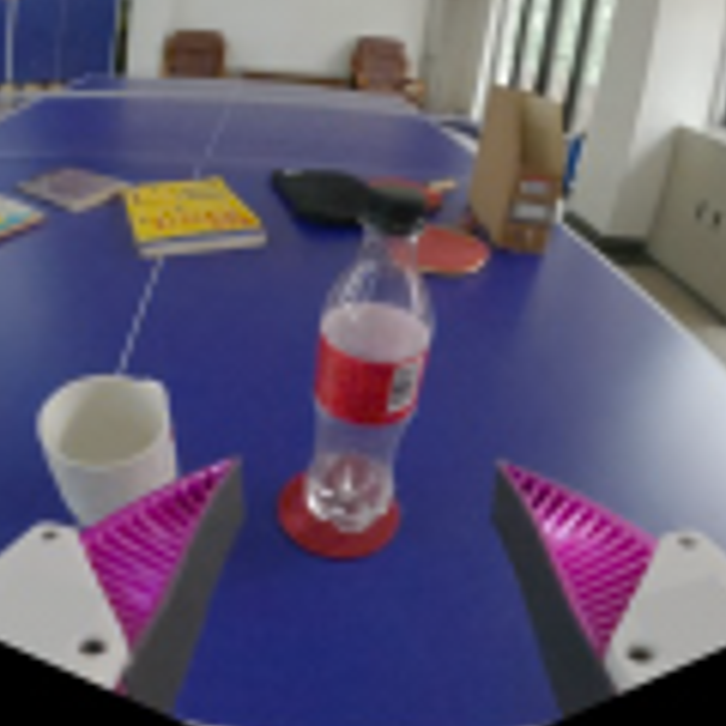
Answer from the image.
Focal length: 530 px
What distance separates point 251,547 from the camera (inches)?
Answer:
14.0
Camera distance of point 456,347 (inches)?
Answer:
23.8
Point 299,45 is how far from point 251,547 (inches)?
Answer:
251.7
